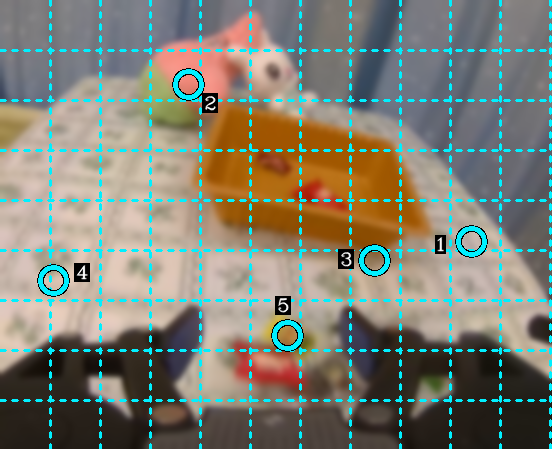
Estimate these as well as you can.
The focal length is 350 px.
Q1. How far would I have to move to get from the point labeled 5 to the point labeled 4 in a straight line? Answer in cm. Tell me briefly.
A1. approx 22.8 cm

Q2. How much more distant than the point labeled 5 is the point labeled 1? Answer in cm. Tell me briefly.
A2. By about 19.5 cm.

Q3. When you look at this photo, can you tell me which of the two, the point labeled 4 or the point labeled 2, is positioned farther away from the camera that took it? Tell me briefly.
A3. Looks like the point labeled 2.

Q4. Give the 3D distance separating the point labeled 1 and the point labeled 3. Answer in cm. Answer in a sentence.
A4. It comes to 20.5 cm.

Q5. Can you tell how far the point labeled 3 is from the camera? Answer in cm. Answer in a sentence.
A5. That's 41.2 cm.

